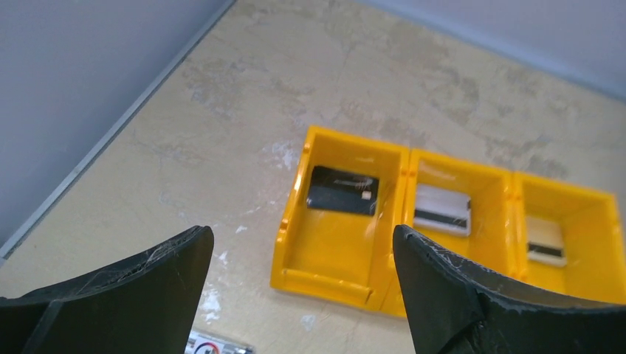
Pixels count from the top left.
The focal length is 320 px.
In terms of distance from the camera, does the spot at pixel [339, 64] exceed the spot at pixel [438, 234]? Yes
In terms of distance from the camera, does the spot at pixel [503, 18] exceed the spot at pixel [502, 172]? Yes
In terms of distance from the camera, does the spot at pixel [74, 181] exceed the spot at pixel [314, 293]? Yes
Please tell me the depth of the spot at pixel [407, 265] as seen from the camera. 0.126 m
